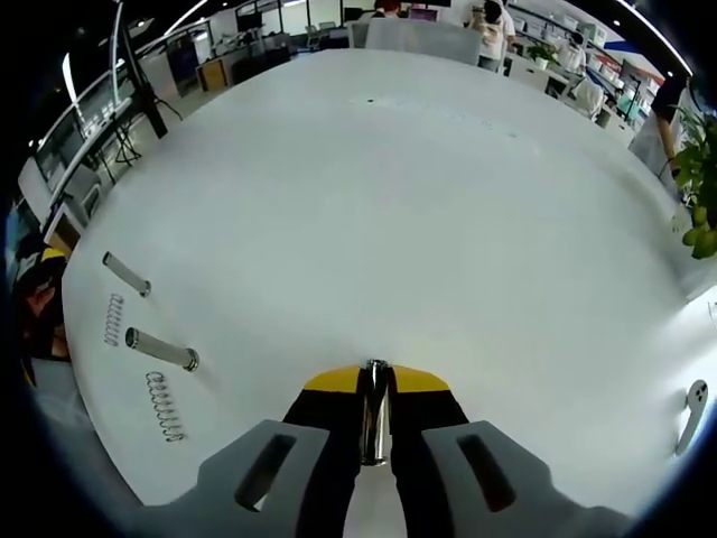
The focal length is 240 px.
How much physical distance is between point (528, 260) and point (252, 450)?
0.20 meters

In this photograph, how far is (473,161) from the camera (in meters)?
0.22

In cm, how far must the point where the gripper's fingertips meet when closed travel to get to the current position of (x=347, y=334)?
2.7

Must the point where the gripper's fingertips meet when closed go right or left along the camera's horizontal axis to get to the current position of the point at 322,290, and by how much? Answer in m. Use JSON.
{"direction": "left", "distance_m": 0.033}

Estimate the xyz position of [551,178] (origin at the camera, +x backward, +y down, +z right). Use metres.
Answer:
(-0.218, -0.107, 0.232)

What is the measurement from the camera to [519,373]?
0.380ft

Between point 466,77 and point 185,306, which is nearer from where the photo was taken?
point 185,306

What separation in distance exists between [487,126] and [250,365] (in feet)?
1.31

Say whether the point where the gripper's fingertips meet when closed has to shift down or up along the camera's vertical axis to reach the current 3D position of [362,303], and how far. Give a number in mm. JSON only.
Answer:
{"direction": "up", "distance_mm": 37}

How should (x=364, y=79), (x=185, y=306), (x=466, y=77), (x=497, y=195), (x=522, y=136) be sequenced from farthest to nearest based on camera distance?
(x=466, y=77)
(x=364, y=79)
(x=522, y=136)
(x=497, y=195)
(x=185, y=306)

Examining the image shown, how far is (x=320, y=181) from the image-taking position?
206 mm

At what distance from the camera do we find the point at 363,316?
0.461ft

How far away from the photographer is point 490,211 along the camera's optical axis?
184mm

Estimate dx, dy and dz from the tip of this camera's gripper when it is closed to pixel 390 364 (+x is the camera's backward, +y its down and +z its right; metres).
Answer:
(0.005, -0.007, 0.008)

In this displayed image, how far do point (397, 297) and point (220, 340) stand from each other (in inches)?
4.82

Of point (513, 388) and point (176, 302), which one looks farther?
point (176, 302)

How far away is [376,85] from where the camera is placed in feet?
1.19

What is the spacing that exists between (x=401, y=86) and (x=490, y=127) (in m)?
0.20

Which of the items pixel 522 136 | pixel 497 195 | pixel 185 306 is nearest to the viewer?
pixel 185 306

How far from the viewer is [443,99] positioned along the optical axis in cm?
32.8

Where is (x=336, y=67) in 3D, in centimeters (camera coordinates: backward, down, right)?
(-47.4, -52.7, -8.4)

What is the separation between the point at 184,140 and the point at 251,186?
1.004 ft

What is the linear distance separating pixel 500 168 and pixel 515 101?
383mm

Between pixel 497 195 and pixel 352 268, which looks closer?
pixel 352 268

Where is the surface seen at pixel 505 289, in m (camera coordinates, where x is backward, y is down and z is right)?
(-0.146, 0.018, 0.097)

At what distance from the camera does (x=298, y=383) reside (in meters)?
0.12

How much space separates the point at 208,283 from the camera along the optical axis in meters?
0.15
